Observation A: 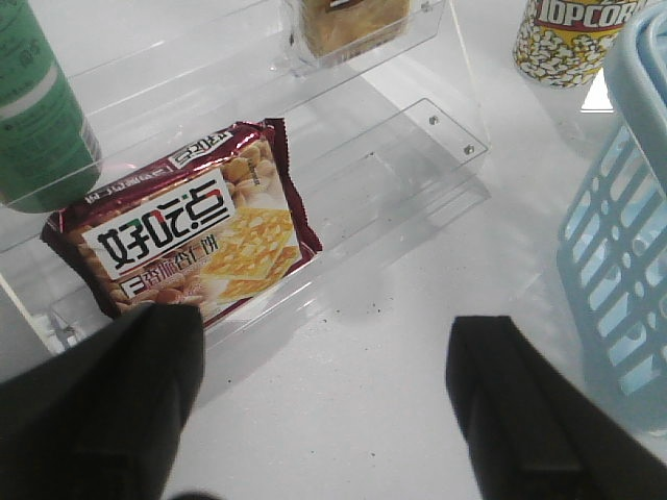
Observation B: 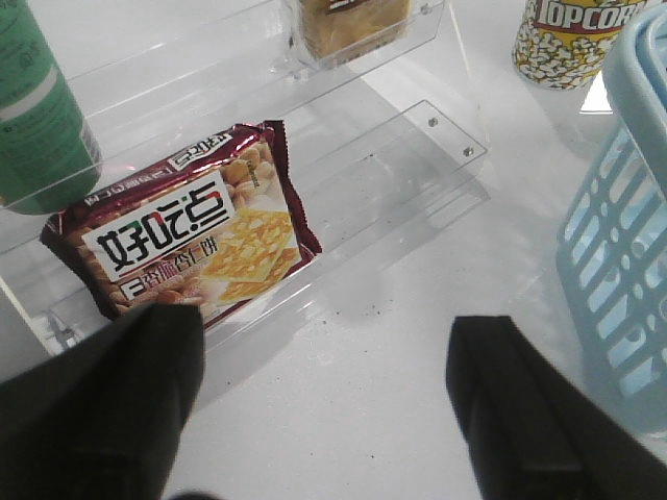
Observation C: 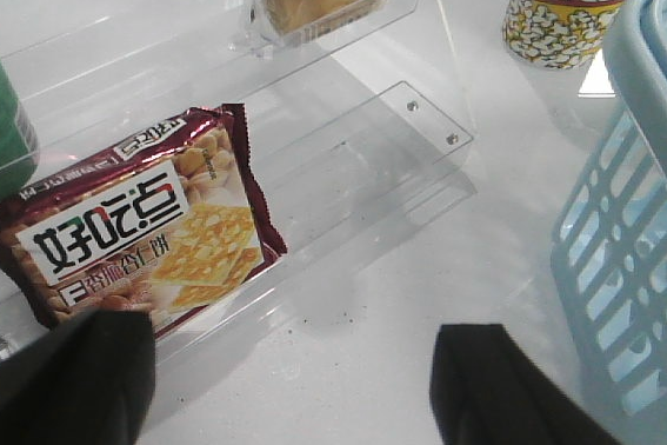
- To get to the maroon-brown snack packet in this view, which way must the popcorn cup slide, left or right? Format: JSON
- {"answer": "left"}
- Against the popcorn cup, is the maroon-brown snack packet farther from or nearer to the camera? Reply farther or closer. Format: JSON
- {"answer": "closer"}
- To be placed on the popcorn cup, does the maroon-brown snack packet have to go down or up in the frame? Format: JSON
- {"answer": "up"}
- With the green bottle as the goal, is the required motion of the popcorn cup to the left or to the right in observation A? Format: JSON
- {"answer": "left"}
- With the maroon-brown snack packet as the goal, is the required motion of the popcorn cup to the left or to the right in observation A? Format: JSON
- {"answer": "left"}
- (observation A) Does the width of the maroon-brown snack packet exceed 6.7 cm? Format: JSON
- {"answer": true}
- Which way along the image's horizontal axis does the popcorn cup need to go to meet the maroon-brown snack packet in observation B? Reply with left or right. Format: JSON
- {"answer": "left"}
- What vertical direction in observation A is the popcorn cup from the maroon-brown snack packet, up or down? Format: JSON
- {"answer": "up"}
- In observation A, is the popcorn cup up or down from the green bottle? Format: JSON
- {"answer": "up"}
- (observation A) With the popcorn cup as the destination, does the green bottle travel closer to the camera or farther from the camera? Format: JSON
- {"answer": "farther"}
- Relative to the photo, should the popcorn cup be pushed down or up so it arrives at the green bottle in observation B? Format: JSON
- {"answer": "down"}
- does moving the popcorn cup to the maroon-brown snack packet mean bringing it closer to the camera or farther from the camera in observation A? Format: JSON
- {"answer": "closer"}
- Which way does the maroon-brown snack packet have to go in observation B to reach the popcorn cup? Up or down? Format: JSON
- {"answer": "up"}
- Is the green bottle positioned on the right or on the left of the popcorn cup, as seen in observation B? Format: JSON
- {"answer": "left"}
